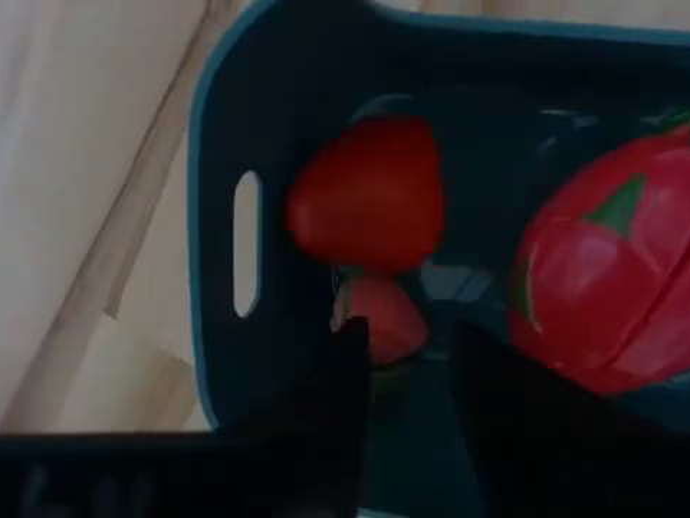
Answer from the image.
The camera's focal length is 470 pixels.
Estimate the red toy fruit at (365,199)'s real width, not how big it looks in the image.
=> 3.7 centimetres
